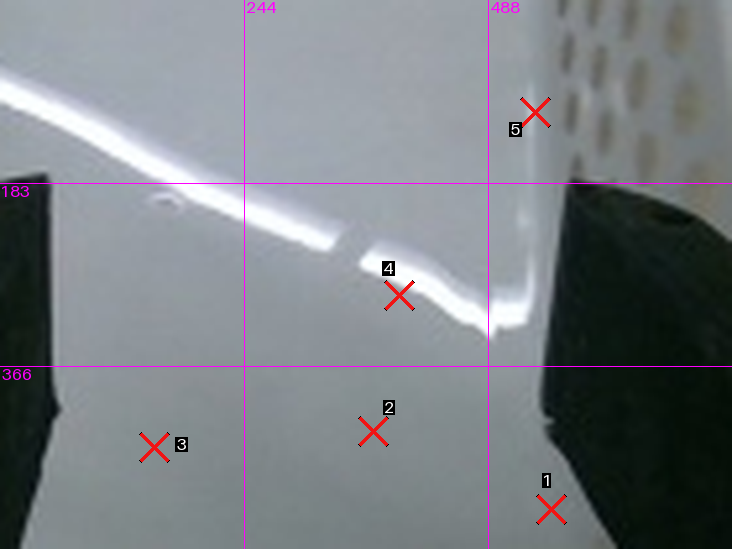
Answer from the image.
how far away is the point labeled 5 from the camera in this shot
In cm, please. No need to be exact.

24 cm

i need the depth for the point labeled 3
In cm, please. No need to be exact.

20 cm

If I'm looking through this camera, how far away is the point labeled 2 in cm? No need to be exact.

21 cm

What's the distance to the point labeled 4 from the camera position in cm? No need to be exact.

22 cm

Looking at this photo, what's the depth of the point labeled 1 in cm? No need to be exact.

21 cm

